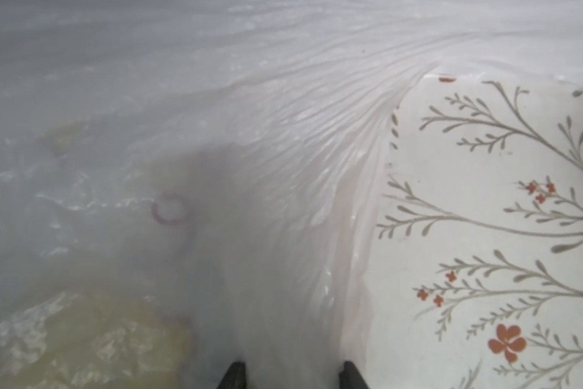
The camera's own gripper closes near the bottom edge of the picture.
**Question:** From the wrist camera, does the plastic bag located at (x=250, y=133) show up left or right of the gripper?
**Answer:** left

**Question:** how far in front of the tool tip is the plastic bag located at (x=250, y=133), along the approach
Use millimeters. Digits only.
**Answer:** 42

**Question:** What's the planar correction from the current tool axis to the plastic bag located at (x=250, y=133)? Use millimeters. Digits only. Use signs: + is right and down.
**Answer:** (-14, -69)

